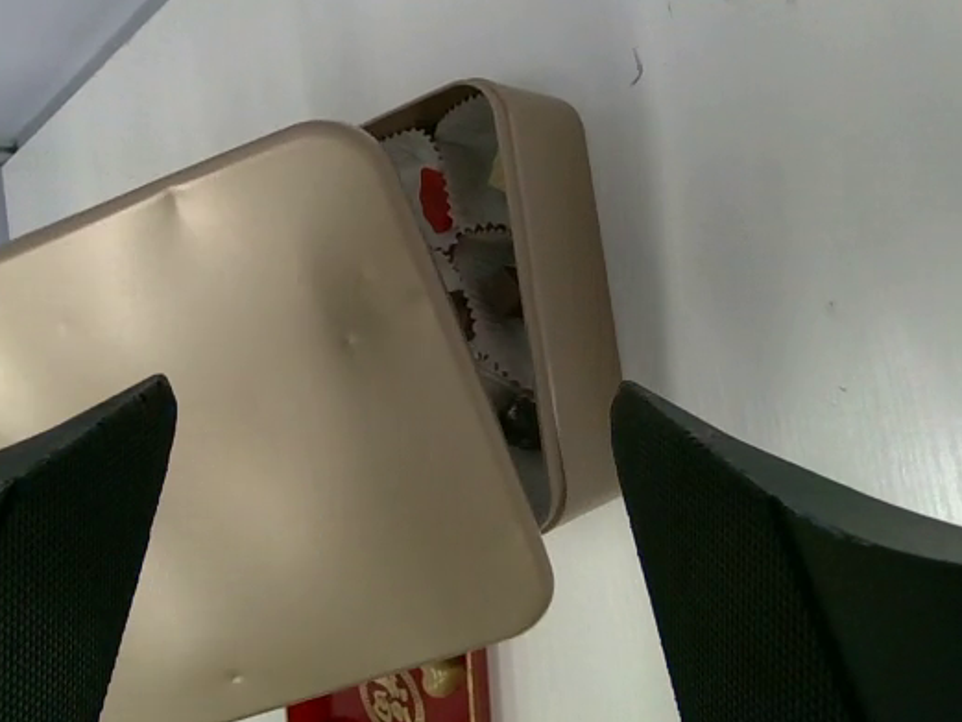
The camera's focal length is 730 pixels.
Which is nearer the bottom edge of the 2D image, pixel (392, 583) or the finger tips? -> Pixel (392, 583)
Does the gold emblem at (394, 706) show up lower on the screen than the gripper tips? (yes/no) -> Yes
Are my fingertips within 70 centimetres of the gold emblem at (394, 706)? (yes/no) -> Yes
